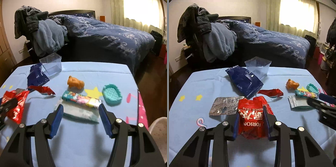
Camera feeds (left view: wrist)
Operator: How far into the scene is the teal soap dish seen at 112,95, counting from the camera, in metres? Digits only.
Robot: 0.172
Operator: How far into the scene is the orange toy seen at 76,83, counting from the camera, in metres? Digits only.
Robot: 0.183
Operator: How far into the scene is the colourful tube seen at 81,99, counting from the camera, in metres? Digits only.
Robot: 0.144
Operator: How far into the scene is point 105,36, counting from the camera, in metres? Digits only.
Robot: 0.439
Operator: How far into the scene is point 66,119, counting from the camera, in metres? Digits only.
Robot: 0.143
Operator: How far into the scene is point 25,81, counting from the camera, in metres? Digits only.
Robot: 0.238
